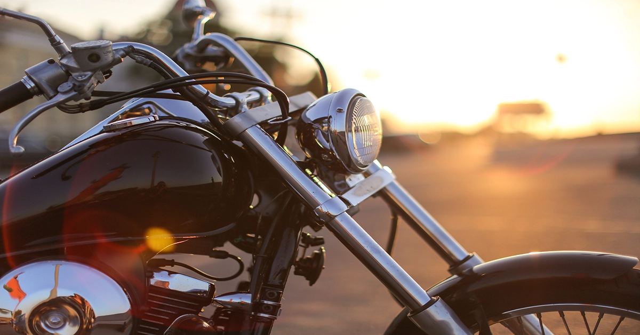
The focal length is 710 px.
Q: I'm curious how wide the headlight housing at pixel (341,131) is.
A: It measures about 16.6 cm.
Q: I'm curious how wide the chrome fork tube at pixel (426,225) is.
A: It measures about 4.8 cm.
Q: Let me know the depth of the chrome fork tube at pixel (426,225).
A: Looks like 163.1 cm.
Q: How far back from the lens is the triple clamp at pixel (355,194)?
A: About 140.7 cm from the camera.
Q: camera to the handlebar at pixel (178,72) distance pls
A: 139.6 cm.
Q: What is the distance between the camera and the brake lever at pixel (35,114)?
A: Close to 122.5 cm.
